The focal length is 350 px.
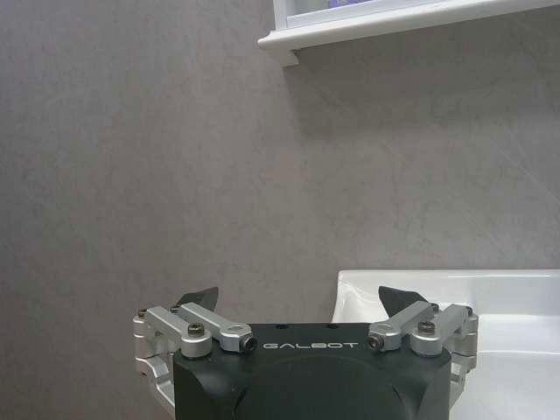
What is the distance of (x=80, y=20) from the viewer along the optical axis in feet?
2.10

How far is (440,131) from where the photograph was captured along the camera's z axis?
0.53 metres

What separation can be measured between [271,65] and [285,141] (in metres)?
0.13

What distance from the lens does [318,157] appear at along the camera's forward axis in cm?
58.5

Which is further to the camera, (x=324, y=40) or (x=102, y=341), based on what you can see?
(x=102, y=341)

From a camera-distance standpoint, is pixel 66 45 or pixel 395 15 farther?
pixel 66 45

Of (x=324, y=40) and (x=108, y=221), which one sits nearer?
(x=324, y=40)

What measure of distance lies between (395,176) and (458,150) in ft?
0.33

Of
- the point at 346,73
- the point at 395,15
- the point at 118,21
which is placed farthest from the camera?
the point at 118,21

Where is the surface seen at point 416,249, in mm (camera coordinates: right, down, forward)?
(228, 59, 578)

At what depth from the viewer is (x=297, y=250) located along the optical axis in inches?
24.87

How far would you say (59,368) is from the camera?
0.85 meters

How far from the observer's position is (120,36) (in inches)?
24.66

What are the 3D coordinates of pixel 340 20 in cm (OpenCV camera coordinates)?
(7.5, -24.6, 42.9)

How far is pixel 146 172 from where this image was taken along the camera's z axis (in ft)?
2.21

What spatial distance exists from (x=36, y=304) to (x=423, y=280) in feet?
2.87

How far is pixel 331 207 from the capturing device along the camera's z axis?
59.9 cm

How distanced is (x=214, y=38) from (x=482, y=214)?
531mm

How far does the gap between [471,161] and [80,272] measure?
817 millimetres

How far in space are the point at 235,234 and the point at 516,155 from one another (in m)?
0.48

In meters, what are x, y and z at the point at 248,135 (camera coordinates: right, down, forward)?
(-0.059, -0.141, 0.606)

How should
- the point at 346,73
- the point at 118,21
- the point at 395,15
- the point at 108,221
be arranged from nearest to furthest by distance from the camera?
the point at 395,15
the point at 346,73
the point at 118,21
the point at 108,221

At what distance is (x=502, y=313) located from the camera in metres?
0.54
